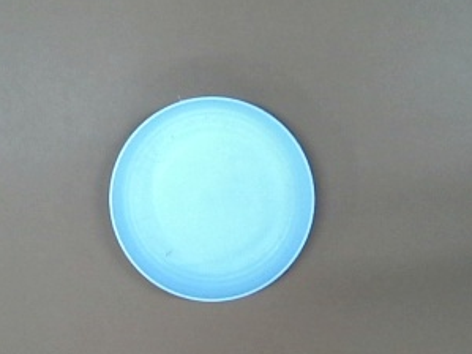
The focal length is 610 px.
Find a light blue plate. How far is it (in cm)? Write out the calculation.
Position in the image: (210, 182)
Edges: (109, 199), (313, 199)
Size in the image = 313 - 109 = 204 px
Real size ≈ 20.0 cm
Distance from the camera = focal length · real size / size in the image = 610 · 20.0 / 204 = 59.8 cm
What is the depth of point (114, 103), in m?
0.61
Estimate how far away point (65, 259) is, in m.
0.64
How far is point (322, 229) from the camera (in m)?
0.62
